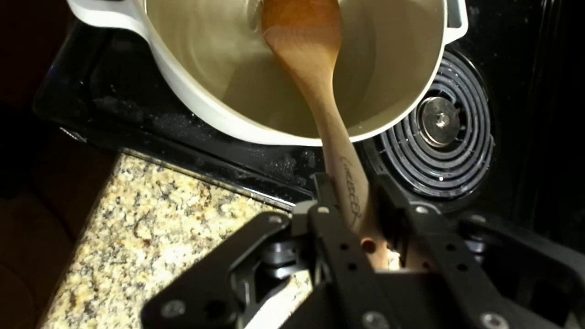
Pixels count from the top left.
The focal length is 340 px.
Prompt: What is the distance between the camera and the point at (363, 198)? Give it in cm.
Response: Its depth is about 15.3 centimeters.

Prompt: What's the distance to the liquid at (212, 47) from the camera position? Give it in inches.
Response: It's about 12.0 inches away.

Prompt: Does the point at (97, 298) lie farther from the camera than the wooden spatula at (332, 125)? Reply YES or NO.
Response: YES.

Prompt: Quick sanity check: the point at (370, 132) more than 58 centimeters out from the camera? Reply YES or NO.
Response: NO.

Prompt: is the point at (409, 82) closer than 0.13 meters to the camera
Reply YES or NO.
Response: NO.

